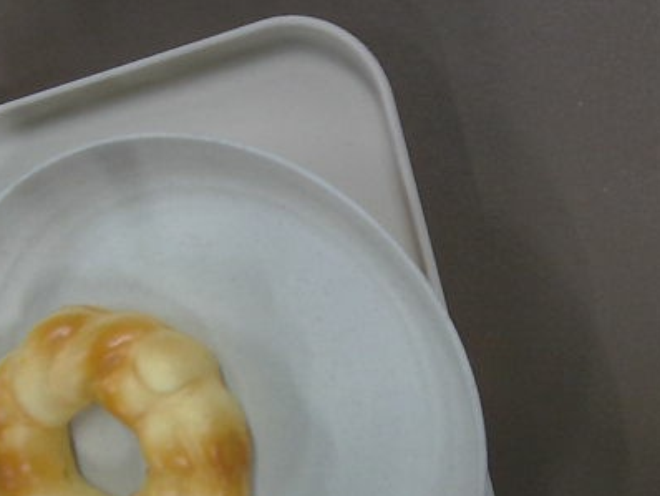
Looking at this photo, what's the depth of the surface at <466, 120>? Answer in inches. Somewhere near 9.6 inches.
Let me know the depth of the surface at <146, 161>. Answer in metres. Close to 0.269 metres.
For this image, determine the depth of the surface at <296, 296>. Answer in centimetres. The surface at <296, 296> sits about 26.1 centimetres away.
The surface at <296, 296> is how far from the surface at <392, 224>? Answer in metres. 0.041 metres
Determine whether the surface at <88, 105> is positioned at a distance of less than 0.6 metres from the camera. yep
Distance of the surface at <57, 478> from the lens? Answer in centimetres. It's about 27.2 centimetres away.
